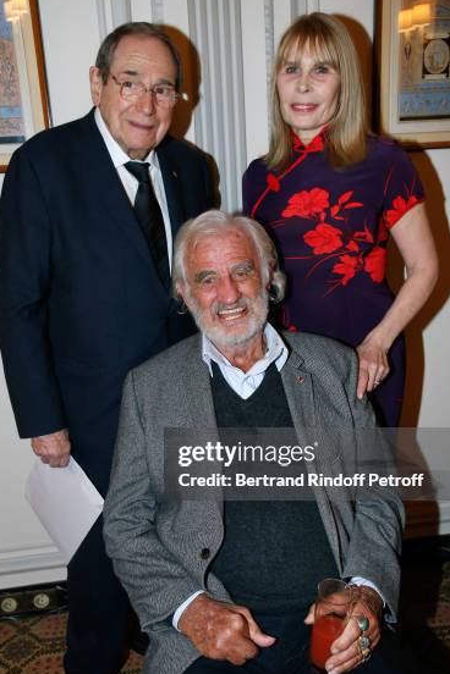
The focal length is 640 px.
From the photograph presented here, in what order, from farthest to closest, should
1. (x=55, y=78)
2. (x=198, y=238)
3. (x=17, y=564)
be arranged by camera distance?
(x=17, y=564) > (x=55, y=78) > (x=198, y=238)

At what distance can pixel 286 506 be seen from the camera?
1.47 metres

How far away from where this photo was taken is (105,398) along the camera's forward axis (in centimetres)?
176

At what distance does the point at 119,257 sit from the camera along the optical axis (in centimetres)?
169

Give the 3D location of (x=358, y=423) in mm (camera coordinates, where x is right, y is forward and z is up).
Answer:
(330, 1588, -213)

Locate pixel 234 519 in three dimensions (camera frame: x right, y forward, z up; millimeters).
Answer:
(21, 1460, -415)

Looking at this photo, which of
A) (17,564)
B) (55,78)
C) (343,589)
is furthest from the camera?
(17,564)

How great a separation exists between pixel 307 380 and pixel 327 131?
725 millimetres

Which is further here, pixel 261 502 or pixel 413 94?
pixel 413 94

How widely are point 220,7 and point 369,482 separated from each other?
154 centimetres

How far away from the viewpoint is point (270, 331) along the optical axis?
5.31 ft

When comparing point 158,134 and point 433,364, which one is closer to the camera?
point 158,134

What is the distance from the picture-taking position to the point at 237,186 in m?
2.23

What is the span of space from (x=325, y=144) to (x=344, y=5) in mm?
716

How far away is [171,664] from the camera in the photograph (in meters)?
1.35

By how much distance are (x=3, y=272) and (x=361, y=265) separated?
967 mm

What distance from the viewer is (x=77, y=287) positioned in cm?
170

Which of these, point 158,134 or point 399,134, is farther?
point 399,134

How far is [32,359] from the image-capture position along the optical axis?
5.53 ft

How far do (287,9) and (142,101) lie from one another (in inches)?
31.6

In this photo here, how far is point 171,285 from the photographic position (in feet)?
5.77

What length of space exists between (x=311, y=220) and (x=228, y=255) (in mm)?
323

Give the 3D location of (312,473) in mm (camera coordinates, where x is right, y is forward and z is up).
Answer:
(202, 1484, -315)
